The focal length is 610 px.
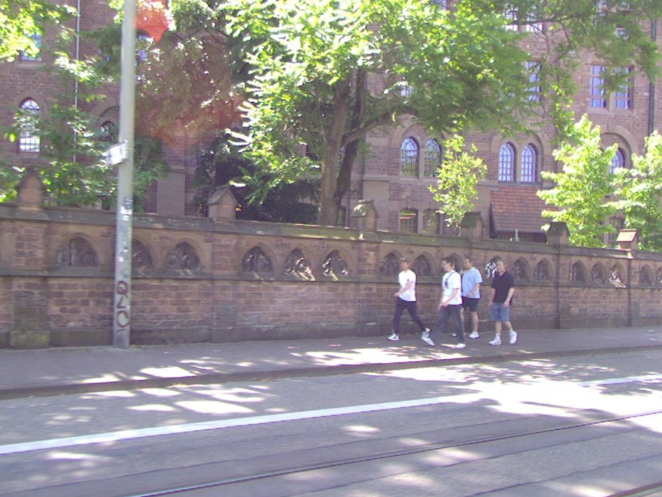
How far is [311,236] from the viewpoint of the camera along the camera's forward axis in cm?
1265

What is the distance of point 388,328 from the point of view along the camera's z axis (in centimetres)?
1333

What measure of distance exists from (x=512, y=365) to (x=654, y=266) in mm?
12838

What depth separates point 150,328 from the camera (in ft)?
34.4

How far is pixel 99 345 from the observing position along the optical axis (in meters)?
9.59

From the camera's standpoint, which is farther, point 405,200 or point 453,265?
point 405,200

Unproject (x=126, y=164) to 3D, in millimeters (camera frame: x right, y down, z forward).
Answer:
(-3452, -1368, 9943)

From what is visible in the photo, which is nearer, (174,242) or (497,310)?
(174,242)

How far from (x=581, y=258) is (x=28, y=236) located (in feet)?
49.8

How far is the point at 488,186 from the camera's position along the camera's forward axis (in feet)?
107

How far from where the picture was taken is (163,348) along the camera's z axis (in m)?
9.76

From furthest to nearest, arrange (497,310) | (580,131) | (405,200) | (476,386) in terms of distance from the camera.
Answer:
(405,200) > (580,131) > (497,310) > (476,386)

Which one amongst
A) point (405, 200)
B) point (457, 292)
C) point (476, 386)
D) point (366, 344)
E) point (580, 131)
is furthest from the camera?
point (405, 200)

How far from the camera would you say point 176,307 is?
10.8 m

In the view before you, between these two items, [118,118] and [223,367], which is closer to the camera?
[223,367]

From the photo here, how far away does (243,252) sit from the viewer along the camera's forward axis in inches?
469

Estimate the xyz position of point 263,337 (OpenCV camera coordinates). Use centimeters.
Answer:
(-134, 165, 1167)

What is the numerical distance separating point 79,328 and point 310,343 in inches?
166

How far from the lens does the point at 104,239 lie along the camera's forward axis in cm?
1004

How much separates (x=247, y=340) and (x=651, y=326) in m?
13.1

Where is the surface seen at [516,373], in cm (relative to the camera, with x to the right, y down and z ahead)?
(284, 188, 983)

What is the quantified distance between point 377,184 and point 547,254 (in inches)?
564

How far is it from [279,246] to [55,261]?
438cm
